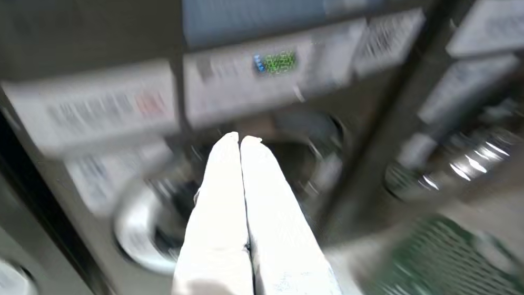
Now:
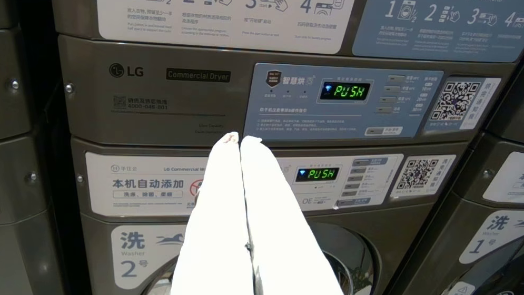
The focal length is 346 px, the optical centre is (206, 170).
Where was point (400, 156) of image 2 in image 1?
[362, 20]
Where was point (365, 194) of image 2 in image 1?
[327, 72]
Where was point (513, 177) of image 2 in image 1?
[479, 23]
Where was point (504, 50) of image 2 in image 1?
out of view
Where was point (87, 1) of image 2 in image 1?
out of view
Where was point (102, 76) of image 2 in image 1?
out of view
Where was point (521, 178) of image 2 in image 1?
[486, 24]
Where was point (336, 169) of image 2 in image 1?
[294, 52]
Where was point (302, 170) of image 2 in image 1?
[258, 61]
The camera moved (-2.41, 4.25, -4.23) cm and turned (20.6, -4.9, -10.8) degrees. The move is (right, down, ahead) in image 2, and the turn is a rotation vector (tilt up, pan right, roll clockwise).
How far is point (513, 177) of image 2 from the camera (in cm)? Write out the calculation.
Match in image 1: (479, 23)
Lens distortion: too large to triangulate
Depth: about 61.6 cm
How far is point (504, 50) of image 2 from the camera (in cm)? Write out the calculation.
Match in image 1: out of view, so can't triangulate
Depth: about 48.0 cm
